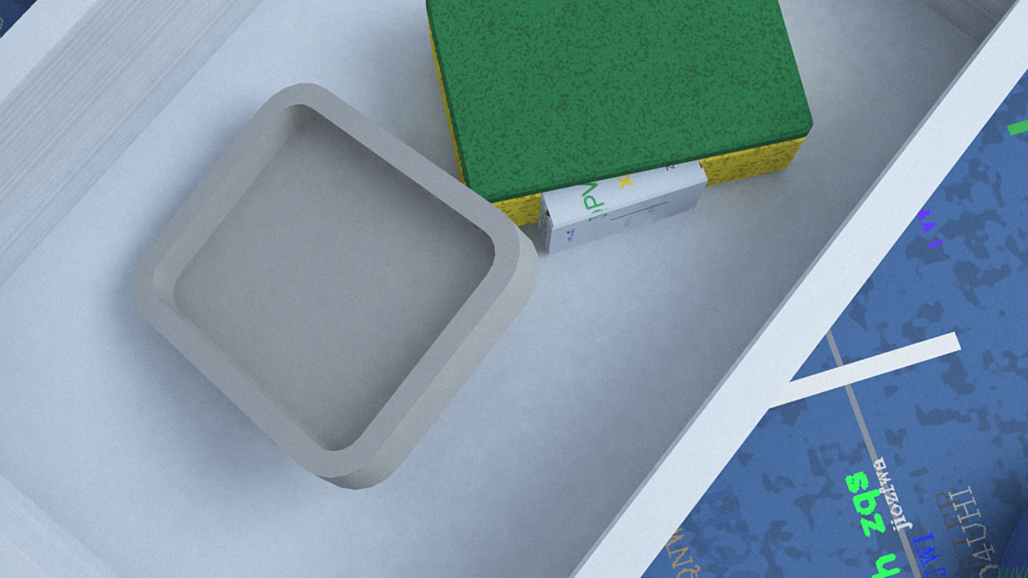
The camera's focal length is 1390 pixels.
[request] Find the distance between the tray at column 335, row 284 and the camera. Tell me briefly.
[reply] Roughly 371 mm.
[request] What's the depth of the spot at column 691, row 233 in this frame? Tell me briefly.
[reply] 404 mm.
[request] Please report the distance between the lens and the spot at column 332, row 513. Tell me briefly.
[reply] About 384 mm from the camera.
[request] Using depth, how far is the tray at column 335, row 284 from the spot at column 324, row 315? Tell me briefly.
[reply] Straight line: 9 mm.
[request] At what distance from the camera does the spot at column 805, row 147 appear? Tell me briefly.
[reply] Roughly 411 mm from the viewpoint.
